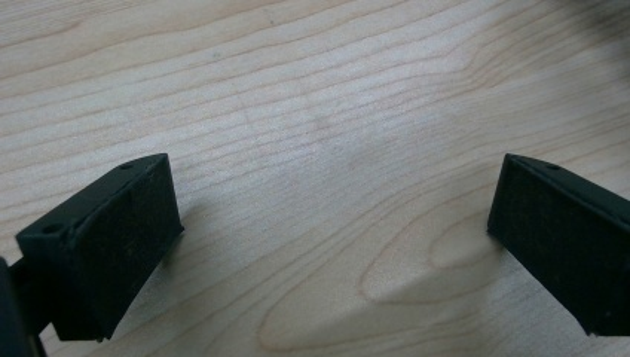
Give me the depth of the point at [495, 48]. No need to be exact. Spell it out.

One hundred fifty-one millimetres.

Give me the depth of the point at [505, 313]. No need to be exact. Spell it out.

One hundred seventeen millimetres.

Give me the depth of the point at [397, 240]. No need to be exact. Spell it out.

One hundred twenty-three millimetres.

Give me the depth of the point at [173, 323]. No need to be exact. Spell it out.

One hundred eleven millimetres.

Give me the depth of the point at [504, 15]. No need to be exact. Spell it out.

One hundred fifty-seven millimetres.

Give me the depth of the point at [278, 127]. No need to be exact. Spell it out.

One hundred thirty-four millimetres.

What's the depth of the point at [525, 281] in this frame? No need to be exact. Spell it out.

One hundred twenty millimetres.

